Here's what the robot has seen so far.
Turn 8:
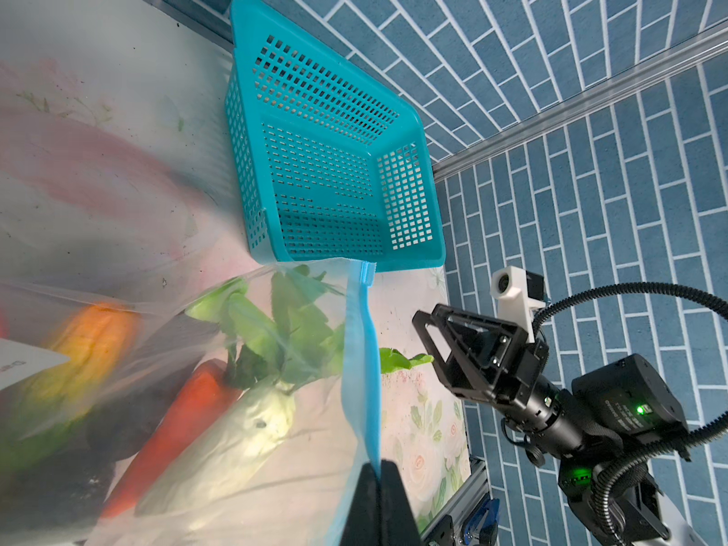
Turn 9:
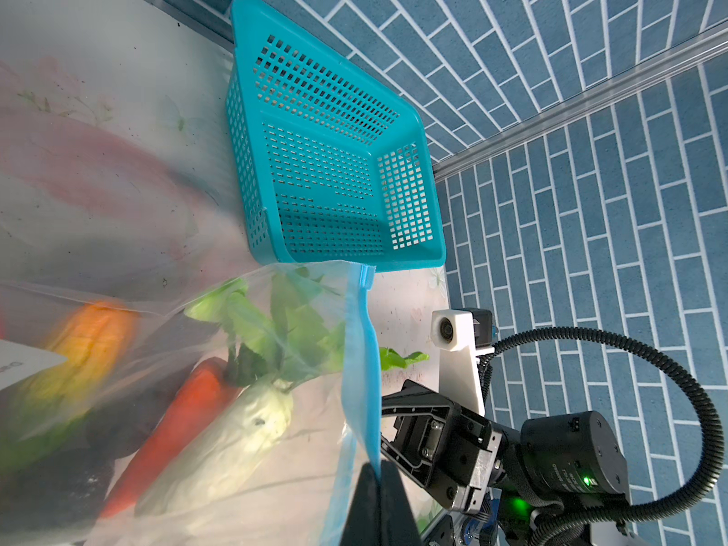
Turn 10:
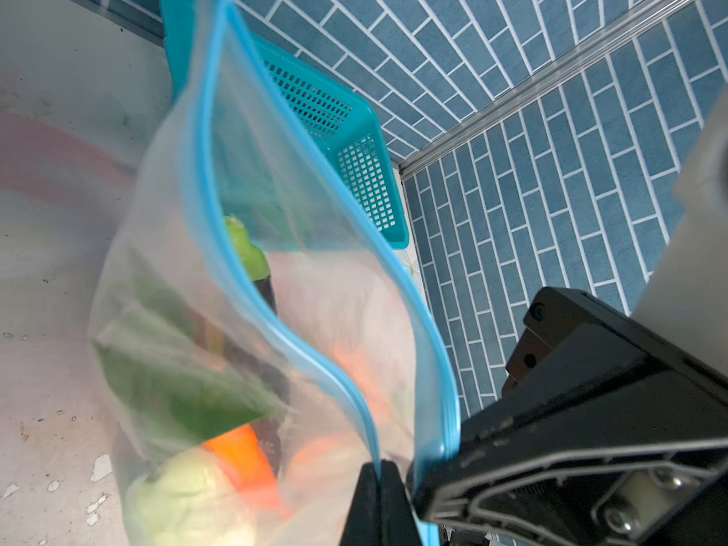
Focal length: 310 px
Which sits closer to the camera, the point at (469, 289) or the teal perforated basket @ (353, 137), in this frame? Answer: teal perforated basket @ (353, 137)
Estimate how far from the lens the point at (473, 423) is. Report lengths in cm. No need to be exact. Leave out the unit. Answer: 8
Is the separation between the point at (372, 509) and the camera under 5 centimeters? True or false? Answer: False.
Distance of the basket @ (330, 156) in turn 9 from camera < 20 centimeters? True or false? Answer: False.
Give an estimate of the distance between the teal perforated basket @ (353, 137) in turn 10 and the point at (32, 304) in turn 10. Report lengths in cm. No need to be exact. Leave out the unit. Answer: 50
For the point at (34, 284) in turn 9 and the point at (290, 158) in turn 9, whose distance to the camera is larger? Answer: point at (290, 158) in turn 9
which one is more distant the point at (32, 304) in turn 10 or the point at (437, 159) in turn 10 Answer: point at (437, 159) in turn 10
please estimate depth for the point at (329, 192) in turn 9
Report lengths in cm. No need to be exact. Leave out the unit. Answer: 50
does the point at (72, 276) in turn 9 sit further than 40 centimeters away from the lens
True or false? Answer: False.
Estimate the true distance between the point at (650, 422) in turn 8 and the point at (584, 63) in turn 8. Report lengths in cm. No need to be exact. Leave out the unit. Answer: 59
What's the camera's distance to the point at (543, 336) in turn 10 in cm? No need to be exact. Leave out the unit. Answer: 10
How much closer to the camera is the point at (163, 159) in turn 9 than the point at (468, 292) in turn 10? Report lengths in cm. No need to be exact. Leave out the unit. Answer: 44
